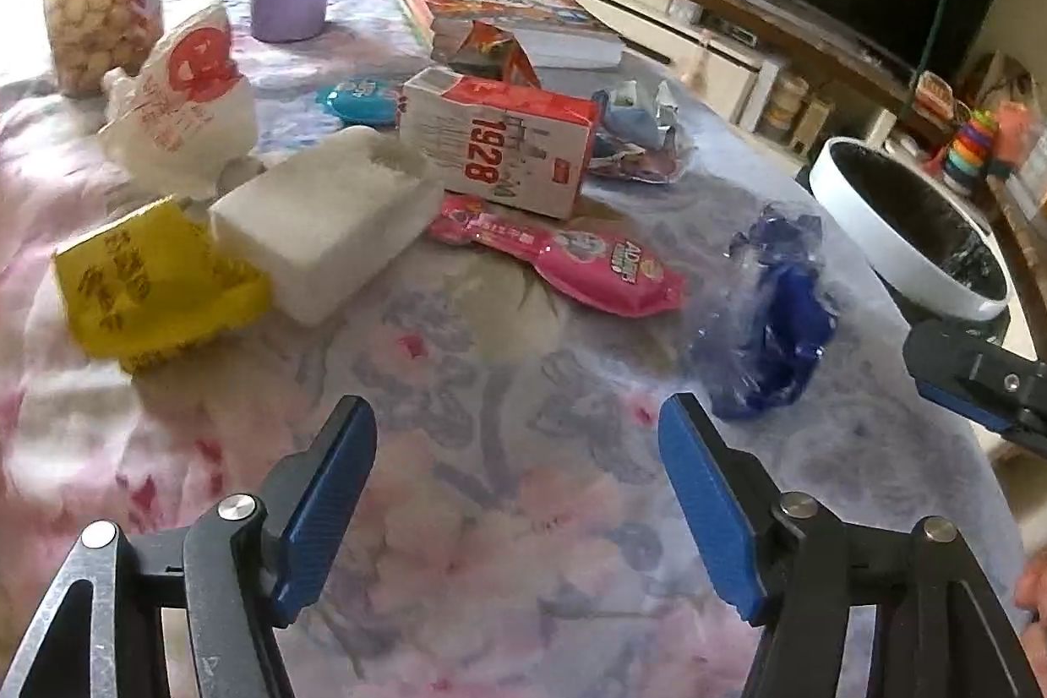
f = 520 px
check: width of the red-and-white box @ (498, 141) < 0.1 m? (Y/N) Y.
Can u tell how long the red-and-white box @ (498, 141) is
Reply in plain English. The object referred to as the red-and-white box @ (498, 141) is roughly 0.081 m long.
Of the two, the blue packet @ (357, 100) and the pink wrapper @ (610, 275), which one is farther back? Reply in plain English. Between the blue packet @ (357, 100) and the pink wrapper @ (610, 275), the more distant from the lens is the blue packet.
